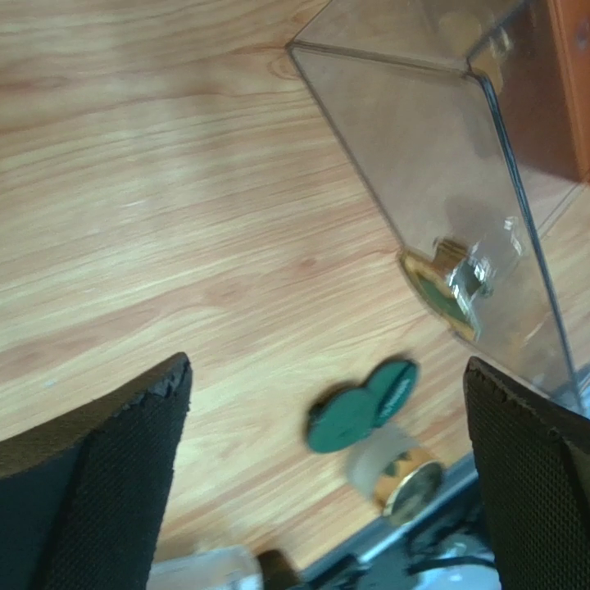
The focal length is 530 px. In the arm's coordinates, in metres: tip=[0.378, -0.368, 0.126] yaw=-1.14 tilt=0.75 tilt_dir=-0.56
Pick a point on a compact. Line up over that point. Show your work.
Compact: pixel (363, 406)
Where the gripper would land: (168, 246)
Gap right in the picture: about 0.113 m
Gap up in the picture: about -0.138 m
Picture right, in the arm's axes = (cos(yaw), sin(yaw)) = (cos(-1.14), sin(-1.14)) = (0.418, -0.909)
Picture up, in the arm's axes = (-sin(yaw), cos(yaw)) = (0.909, 0.418)
Move = gap right * picture right + gap up * picture up = 0.113 * (0.418, -0.909) + (-0.138) * (0.909, 0.418) = (-0.078, -0.160) m
Goal = tip + move = (0.378, -0.368) + (-0.078, -0.160) = (0.300, -0.528) m
Length of the move = sqrt((-0.078)^2 + (-0.160)^2) = 0.178 m
Lined up already (within 0.02 m)? 0.178 >= 0.02, so no
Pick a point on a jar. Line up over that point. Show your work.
Jar: pixel (400, 474)
Where the gripper would land: (168, 246)
Gap right in the picture: about 0.122 m
Gap up in the picture: about -0.180 m
Picture right, in the arm's axes = (cos(yaw), sin(yaw)) = (cos(-1.14), sin(-1.14)) = (0.418, -0.909)
Picture up, in the arm's axes = (-sin(yaw), cos(yaw)) = (0.909, 0.418)
Move = gap right * picture right + gap up * picture up = 0.122 * (0.418, -0.909) + (-0.180) * (0.909, 0.418) = (-0.113, -0.186) m
Goal = tip + move = (0.378, -0.368) + (-0.113, -0.186) = (0.265, -0.554) m
Length of the move = sqrt((-0.113)^2 + (-0.186)^2) = 0.218 m
Lined up already (within 0.02 m)? 0.218 >= 0.02, so no
